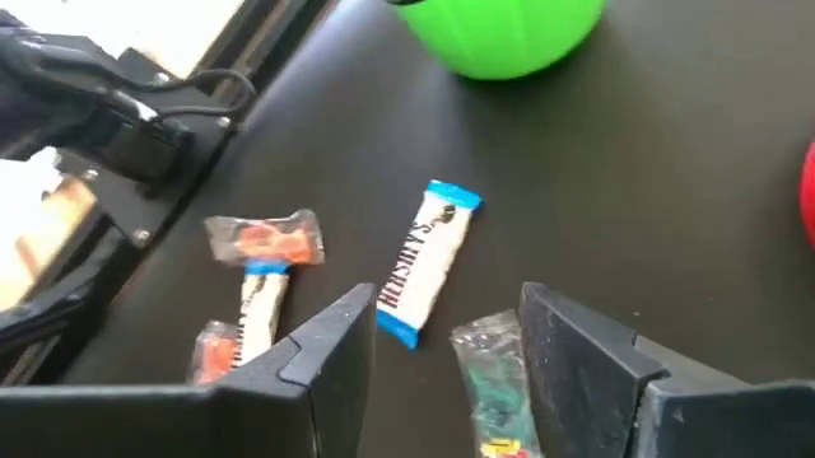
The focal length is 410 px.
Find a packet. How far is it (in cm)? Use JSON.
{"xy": [437, 233], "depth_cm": 24.1}
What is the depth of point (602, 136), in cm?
23.0
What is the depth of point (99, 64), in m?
0.27
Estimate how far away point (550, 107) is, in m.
0.25
